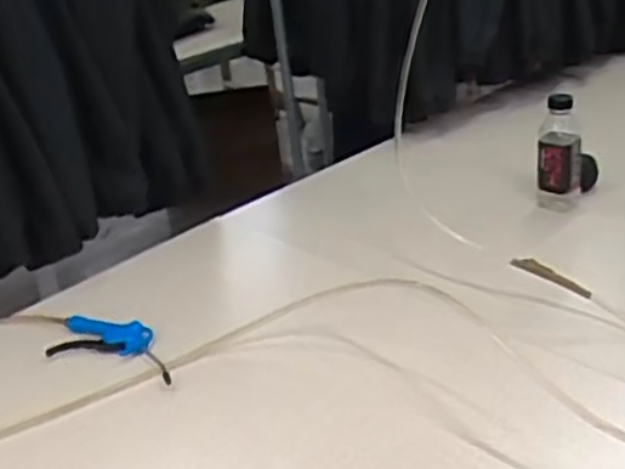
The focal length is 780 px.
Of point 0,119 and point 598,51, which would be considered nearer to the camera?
point 0,119

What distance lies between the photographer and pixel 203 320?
133.3 cm

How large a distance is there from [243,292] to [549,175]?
56.4 cm

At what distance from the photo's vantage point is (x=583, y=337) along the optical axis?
1.009 metres

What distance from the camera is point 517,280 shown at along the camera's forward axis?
42.85 inches

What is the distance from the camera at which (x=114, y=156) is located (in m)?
1.274

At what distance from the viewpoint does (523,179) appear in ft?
4.624

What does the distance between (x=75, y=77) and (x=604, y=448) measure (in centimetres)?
89.2

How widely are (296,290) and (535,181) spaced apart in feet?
1.564

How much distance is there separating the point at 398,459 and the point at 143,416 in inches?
11.86

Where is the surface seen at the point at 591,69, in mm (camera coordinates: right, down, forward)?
(783, -461, 2153)

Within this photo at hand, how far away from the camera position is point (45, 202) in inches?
46.50

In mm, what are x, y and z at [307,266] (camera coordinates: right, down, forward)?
(-8, 51, 1239)

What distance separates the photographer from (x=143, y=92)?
128.7cm

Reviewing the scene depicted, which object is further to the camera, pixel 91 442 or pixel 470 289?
pixel 470 289

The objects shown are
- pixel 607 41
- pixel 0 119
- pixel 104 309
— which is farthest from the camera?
pixel 607 41

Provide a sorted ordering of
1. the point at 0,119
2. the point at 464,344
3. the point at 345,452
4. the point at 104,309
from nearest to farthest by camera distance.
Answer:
1. the point at 345,452
2. the point at 464,344
3. the point at 0,119
4. the point at 104,309

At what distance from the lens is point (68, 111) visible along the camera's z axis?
1179 millimetres

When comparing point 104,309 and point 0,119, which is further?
point 104,309

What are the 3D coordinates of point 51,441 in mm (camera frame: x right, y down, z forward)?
(-298, 236, 897)

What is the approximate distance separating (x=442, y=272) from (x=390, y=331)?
0.196 meters

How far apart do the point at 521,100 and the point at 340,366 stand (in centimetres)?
122.4

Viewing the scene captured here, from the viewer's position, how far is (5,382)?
103.9cm
